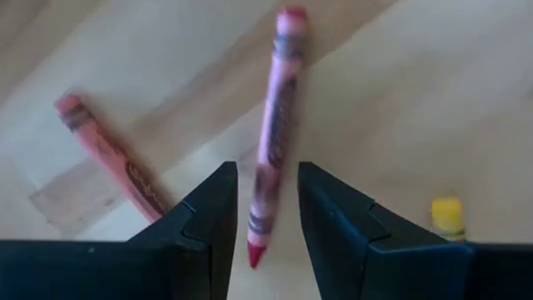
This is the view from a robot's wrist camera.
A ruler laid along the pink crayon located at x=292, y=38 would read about 0.092 m.
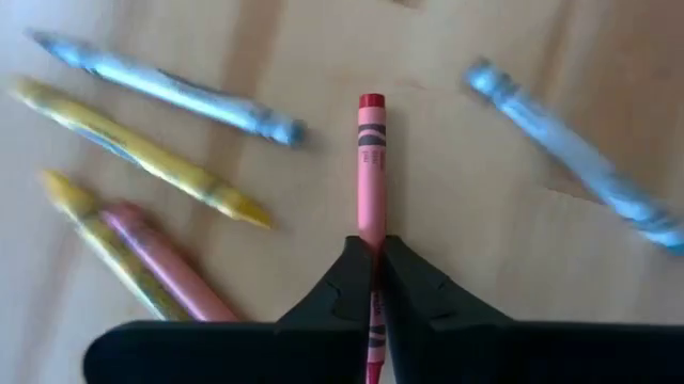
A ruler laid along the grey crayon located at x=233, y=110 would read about 0.097 m.
